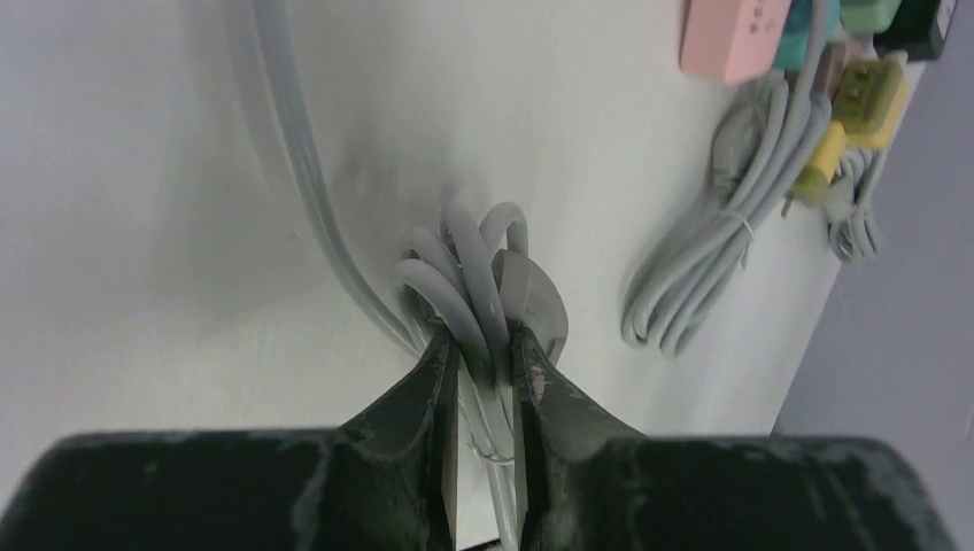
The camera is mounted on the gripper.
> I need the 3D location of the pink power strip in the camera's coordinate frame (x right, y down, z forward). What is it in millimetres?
(105, -107, 217)
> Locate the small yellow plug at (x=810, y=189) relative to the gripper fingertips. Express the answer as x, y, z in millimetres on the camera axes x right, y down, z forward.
(193, -72, 148)
